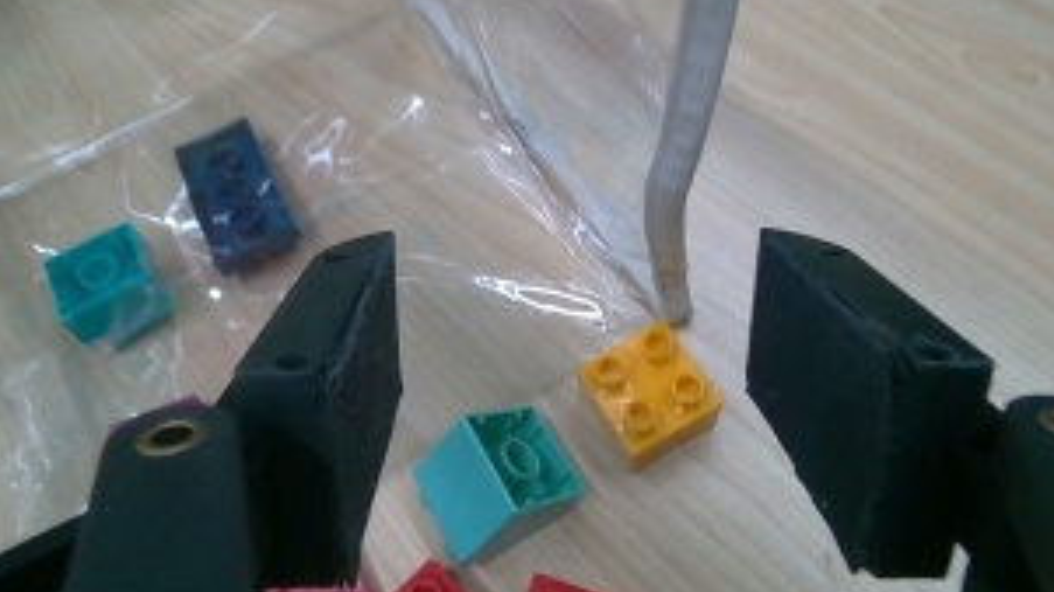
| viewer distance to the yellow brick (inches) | 9 |
